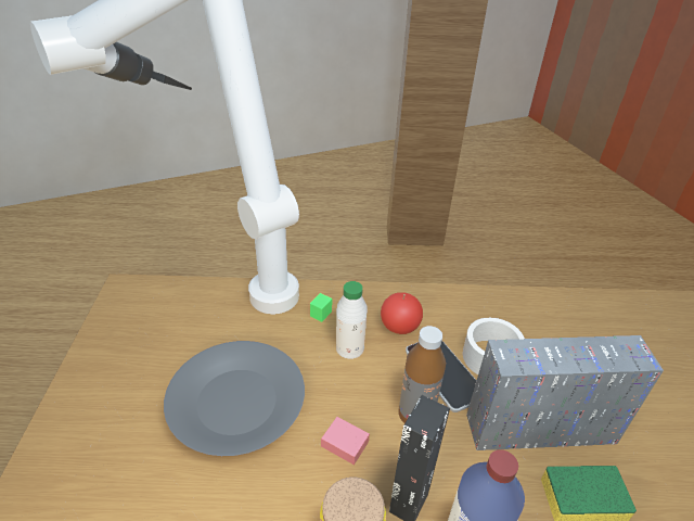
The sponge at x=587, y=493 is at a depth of 696 millimetres.
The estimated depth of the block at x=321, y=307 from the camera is 944 millimetres.
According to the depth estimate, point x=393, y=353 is 911 millimetres from the camera.
